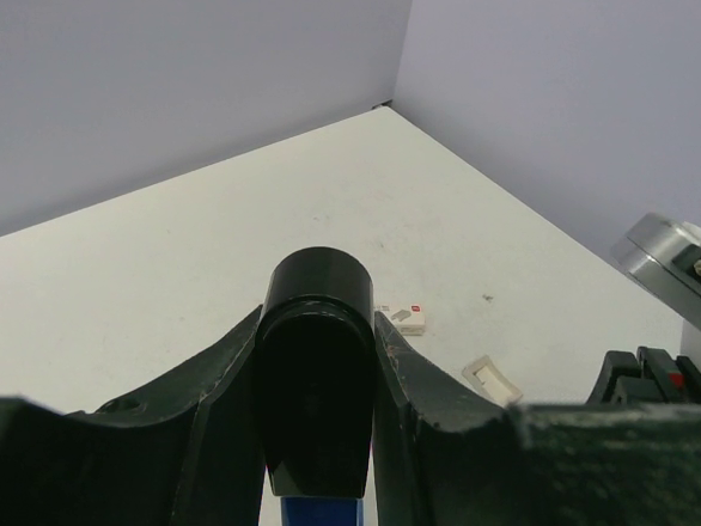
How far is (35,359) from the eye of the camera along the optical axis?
43.0 cm

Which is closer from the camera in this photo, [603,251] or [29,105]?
[29,105]

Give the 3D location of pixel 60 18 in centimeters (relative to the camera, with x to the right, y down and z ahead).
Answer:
(-27.5, -23.2, 43.4)

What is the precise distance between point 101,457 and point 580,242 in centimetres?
73.0

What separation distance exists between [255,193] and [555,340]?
0.406 meters

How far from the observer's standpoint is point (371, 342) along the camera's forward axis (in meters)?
0.111

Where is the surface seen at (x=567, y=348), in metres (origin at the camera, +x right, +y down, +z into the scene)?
(0.235, 0.093, 0.513)

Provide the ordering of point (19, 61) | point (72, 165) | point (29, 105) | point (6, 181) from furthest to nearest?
point (72, 165) → point (6, 181) → point (29, 105) → point (19, 61)

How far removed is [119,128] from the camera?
54.1cm

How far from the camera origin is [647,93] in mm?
539

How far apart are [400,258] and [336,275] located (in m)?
0.455

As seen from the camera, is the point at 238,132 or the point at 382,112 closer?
the point at 238,132

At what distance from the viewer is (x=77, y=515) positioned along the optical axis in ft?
0.092

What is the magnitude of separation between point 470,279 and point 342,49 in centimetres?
38.7

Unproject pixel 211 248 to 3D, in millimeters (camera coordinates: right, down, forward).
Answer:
(-163, -17, 547)

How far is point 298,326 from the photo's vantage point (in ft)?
0.353

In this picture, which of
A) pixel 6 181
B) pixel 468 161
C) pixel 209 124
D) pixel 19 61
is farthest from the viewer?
pixel 468 161

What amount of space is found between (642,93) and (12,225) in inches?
29.25

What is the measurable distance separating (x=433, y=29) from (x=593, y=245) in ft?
1.304

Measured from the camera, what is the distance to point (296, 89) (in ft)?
2.232

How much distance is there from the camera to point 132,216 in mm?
565

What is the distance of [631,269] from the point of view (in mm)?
167

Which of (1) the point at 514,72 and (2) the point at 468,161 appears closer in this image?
(1) the point at 514,72
